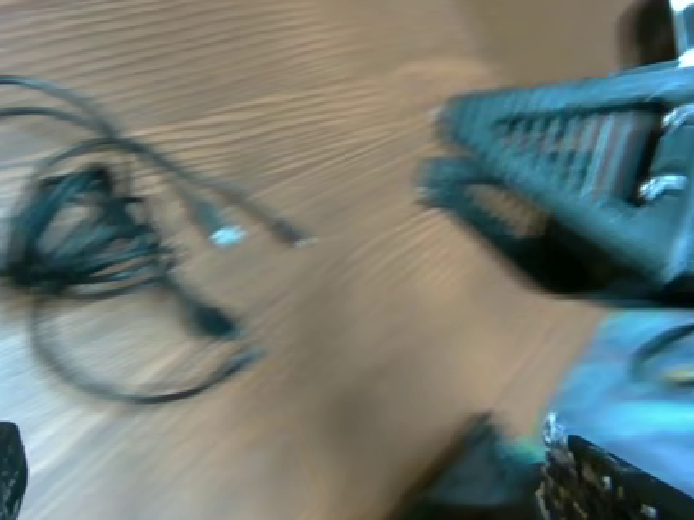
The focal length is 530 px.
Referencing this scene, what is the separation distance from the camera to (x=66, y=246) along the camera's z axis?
0.33m

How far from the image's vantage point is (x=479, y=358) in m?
0.58

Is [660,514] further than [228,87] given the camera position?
No

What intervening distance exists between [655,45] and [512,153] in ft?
0.35

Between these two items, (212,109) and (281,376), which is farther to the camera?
(212,109)

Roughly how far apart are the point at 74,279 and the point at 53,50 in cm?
17.7

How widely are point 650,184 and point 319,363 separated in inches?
12.53

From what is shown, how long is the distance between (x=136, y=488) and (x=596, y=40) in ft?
2.46

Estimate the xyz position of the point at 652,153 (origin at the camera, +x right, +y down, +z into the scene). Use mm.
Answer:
(89, -31, 165)

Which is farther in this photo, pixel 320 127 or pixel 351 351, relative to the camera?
pixel 320 127

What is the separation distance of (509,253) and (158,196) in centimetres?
26.4

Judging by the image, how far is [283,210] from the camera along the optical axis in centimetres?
46.8

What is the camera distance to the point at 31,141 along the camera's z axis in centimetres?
34.2

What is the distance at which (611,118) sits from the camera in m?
0.17

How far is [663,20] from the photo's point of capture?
22.2 cm

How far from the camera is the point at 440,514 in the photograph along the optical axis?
40.6 cm

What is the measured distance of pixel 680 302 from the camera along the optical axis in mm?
183

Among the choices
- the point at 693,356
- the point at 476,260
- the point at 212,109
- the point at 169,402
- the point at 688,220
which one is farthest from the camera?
the point at 693,356

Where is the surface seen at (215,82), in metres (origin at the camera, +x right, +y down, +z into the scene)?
(-0.117, -0.157, 0.464)

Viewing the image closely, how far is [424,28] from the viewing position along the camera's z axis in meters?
0.73

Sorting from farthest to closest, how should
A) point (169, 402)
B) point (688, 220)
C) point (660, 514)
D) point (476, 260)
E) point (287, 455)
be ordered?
1. point (476, 260)
2. point (287, 455)
3. point (169, 402)
4. point (688, 220)
5. point (660, 514)

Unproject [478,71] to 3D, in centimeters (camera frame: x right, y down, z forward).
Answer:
(18.5, -27.0, 78.7)

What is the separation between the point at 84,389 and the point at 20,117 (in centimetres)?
19.0
